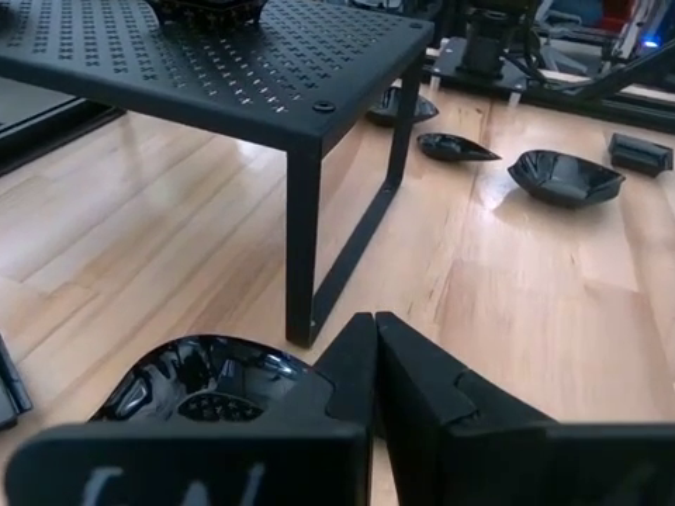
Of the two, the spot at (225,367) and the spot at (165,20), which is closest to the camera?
the spot at (225,367)
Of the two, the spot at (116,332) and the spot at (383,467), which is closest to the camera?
the spot at (383,467)
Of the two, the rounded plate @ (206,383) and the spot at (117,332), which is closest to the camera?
the rounded plate @ (206,383)
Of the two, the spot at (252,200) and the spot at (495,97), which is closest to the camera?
the spot at (252,200)
